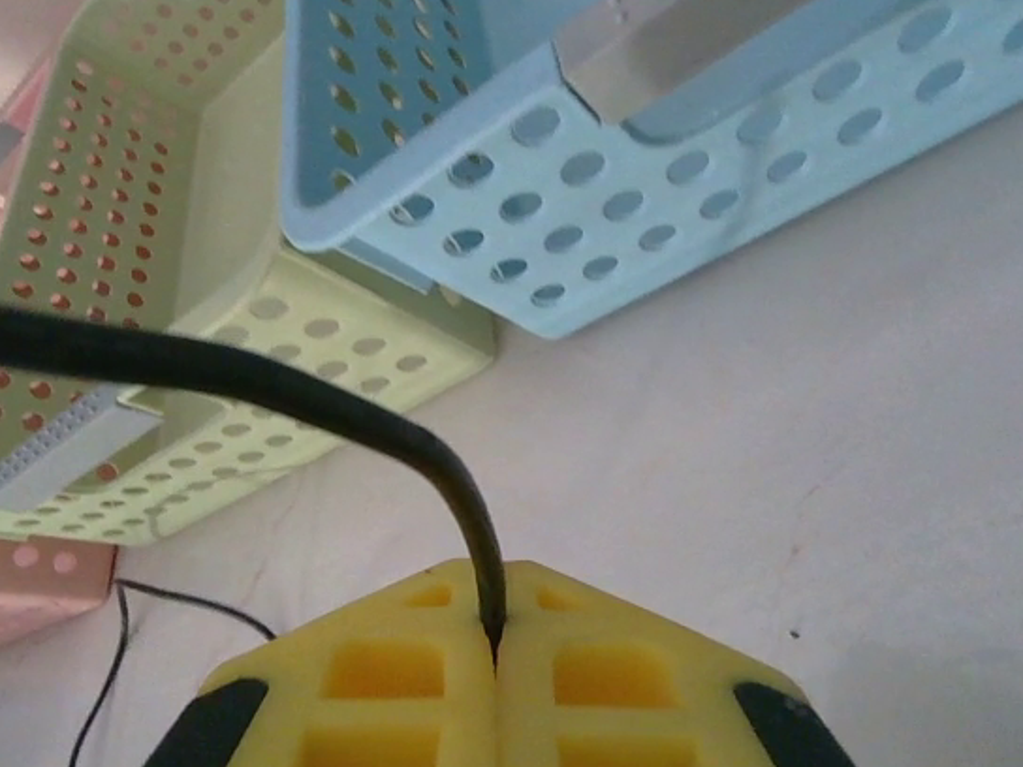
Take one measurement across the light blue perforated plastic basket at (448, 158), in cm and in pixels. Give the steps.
True span ~ 14.3 cm
Edge pixels: (286, 111), (999, 111)
Span in the image = 999 - 286 = 713 px
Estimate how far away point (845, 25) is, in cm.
11.3
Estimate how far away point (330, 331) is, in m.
0.177
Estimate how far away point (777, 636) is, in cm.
13.9
